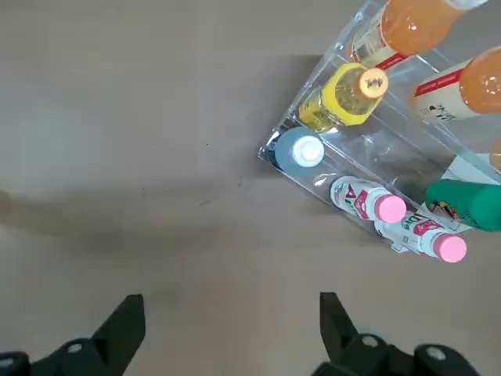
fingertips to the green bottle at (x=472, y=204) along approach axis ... 261 millimetres
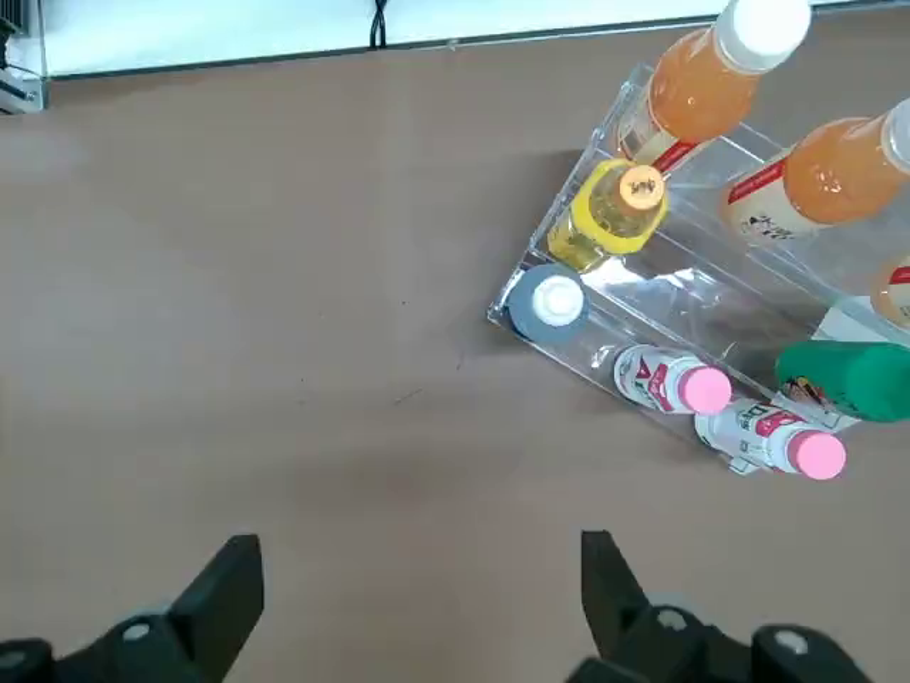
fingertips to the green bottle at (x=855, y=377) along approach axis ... 283 millimetres
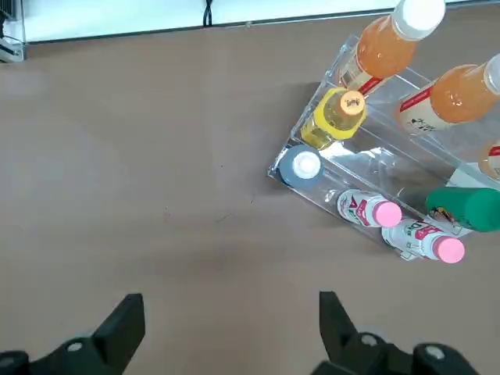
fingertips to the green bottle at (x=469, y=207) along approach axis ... 283 millimetres
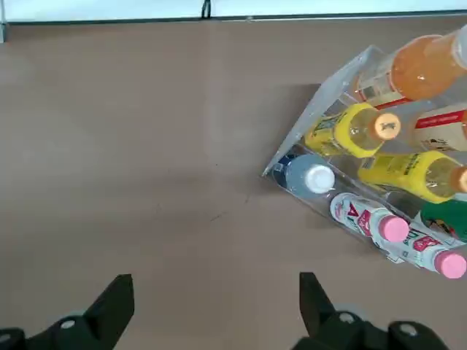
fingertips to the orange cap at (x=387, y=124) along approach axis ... 155 millimetres
